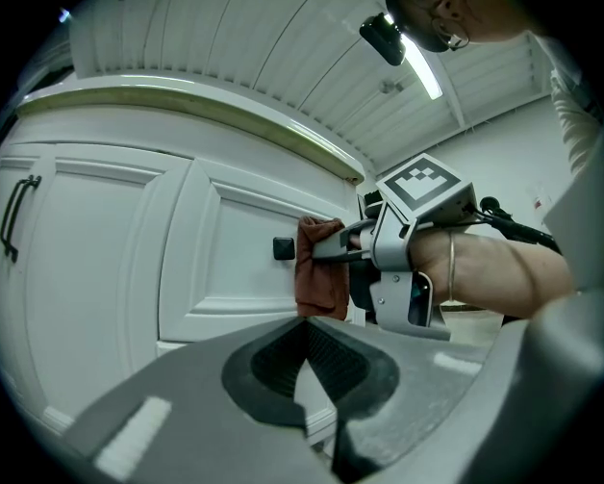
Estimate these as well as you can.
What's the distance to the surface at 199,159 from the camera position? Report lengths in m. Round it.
approximately 0.16 metres
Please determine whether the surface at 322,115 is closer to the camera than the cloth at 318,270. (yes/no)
no
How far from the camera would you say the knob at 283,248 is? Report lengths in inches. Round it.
approximately 7 inches
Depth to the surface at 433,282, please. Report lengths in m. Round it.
approximately 0.09 metres
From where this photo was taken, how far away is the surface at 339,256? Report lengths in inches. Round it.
approximately 6 inches
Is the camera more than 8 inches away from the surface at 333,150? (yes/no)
yes
